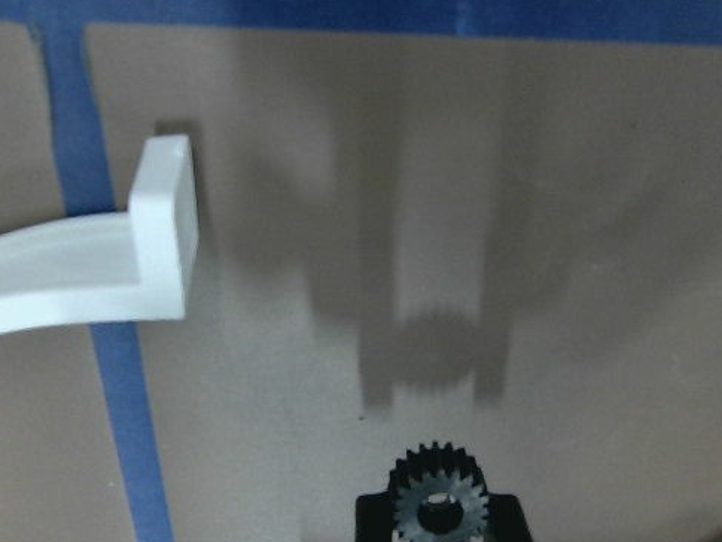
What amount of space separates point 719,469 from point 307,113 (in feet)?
0.500

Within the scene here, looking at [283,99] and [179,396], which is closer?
[283,99]

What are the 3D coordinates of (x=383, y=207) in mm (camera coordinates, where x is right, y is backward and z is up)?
(5, -143, 13)

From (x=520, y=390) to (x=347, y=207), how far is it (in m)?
0.067

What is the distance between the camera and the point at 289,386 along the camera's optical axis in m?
0.166

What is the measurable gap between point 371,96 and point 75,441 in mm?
112

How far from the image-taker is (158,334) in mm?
156

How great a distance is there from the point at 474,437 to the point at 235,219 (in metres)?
0.085

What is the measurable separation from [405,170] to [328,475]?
88mm

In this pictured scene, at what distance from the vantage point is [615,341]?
165mm

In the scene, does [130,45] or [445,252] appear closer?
[130,45]

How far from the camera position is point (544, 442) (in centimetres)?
18.1

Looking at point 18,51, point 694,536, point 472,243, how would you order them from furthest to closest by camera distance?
1. point 694,536
2. point 472,243
3. point 18,51

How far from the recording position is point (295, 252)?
147mm

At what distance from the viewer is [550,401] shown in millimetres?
173

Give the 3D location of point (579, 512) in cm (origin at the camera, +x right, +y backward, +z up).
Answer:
(6.3, -19.6, -7.0)

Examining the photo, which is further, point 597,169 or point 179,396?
point 179,396

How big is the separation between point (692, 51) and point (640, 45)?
0.011 m

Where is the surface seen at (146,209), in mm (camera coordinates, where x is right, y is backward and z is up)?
(-34, -112, 10)

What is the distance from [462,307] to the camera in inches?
6.19

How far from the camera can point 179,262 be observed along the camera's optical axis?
0.392 feet

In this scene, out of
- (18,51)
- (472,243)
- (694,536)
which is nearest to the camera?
(18,51)

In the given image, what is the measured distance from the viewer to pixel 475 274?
0.501 feet
